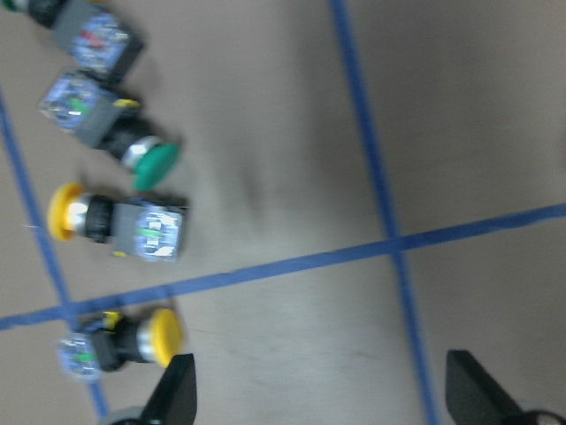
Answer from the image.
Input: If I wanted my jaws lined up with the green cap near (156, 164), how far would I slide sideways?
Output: Left 91 millimetres.
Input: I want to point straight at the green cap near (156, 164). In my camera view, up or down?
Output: Up.
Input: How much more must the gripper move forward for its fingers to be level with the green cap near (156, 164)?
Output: 96 millimetres.
